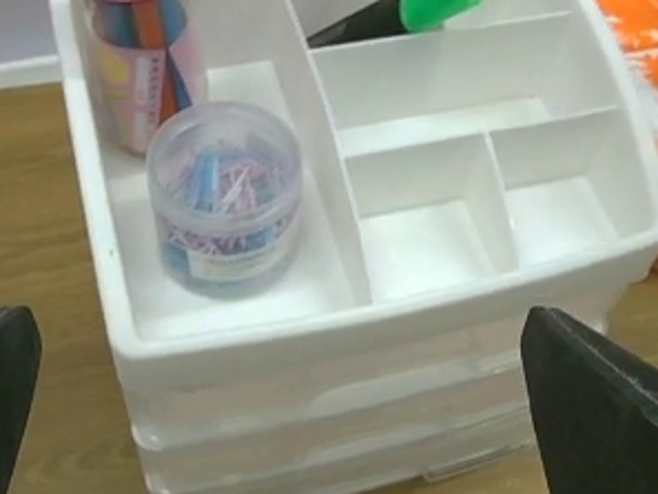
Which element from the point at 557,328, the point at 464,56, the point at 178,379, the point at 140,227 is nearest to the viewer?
the point at 557,328

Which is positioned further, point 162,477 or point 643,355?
point 643,355

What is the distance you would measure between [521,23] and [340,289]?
0.14 metres

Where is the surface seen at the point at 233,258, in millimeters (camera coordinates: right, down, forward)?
(-36, 4, 331)

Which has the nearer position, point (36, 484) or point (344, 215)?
point (344, 215)

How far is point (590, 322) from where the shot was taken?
0.42m

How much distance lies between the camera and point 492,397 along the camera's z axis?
458 mm

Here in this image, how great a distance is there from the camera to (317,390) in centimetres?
38.2

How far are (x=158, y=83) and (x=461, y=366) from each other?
19.1 centimetres

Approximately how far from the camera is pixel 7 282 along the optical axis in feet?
1.91

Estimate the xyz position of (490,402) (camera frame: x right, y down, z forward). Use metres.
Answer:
(0.085, 0.081, 0.460)

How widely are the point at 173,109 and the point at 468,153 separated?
126mm

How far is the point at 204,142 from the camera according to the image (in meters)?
0.34

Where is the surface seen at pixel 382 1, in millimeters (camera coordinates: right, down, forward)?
(23, -109, 381)

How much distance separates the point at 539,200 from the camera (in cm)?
39.5

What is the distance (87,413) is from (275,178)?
0.28m

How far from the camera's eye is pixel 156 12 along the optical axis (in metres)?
0.32

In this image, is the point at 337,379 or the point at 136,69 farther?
the point at 337,379

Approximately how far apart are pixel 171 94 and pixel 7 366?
0.24 metres

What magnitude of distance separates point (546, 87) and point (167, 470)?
25.8 cm

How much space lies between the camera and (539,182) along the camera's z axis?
398 millimetres

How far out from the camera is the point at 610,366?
11.3cm

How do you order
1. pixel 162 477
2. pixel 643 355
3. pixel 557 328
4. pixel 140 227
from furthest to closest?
pixel 643 355 > pixel 162 477 > pixel 140 227 > pixel 557 328
